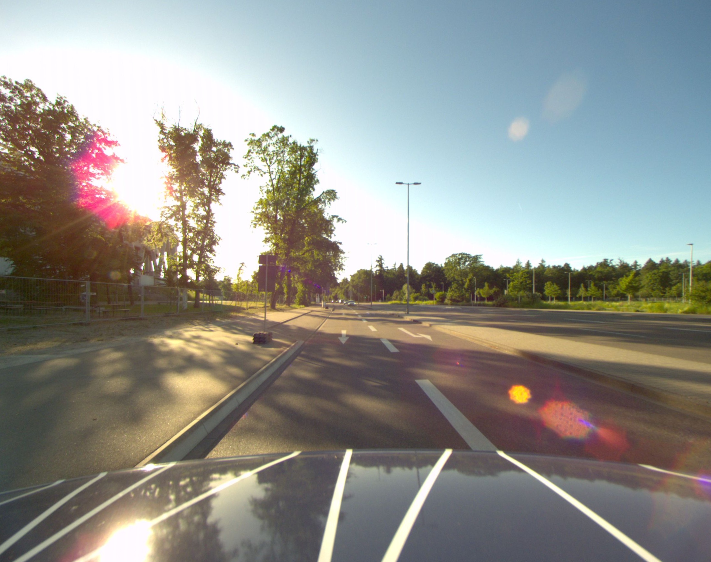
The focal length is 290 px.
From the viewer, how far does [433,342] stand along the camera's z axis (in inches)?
419

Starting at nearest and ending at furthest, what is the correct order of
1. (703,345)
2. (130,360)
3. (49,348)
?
(130,360)
(49,348)
(703,345)

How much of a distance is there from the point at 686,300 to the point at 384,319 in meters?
23.3

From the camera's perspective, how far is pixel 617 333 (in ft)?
40.0

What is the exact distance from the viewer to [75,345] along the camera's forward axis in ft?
28.9

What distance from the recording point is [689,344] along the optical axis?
9.43 meters

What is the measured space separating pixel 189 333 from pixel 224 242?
22.1 m

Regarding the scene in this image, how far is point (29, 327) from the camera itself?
40.5ft

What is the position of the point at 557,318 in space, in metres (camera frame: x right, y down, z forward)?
(13.73, 2.63, 20.18)

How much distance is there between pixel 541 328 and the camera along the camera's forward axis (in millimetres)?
14581

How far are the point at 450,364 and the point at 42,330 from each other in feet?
51.9

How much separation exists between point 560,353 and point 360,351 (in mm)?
5425

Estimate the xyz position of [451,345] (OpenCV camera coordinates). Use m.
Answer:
(3.27, 2.22, 9.93)

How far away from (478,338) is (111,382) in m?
10.5

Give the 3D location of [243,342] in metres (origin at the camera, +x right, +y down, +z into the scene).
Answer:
(-4.00, 2.22, 10.28)

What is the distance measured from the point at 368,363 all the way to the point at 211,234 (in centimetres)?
2630

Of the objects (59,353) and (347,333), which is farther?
(347,333)

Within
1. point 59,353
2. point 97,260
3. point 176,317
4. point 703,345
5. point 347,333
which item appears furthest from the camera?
point 97,260

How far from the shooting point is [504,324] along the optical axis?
1695 cm

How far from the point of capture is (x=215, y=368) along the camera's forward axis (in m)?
6.44

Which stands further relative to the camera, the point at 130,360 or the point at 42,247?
the point at 42,247

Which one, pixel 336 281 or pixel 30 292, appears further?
pixel 336 281

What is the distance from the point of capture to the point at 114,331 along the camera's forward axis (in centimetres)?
1191
